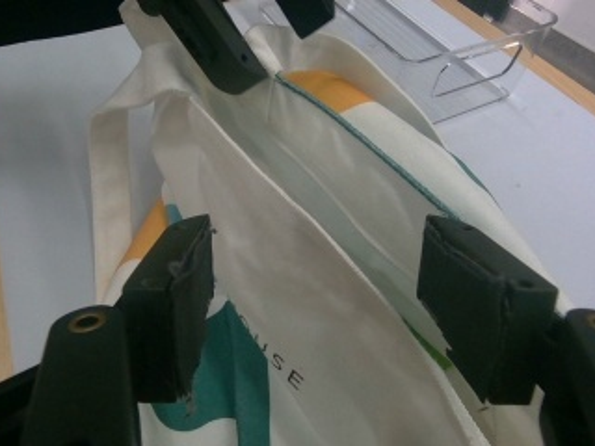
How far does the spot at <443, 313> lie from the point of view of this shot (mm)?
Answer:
Somewhere near 92mm.
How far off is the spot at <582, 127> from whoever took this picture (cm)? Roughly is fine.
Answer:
The camera is 37cm from the spot at <582, 127>.
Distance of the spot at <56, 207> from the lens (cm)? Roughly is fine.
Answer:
It's about 29cm away.
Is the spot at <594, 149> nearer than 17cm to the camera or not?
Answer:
no
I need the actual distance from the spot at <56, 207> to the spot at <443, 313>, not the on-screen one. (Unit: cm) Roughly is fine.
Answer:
I get 29cm.
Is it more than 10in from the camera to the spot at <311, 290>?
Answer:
no
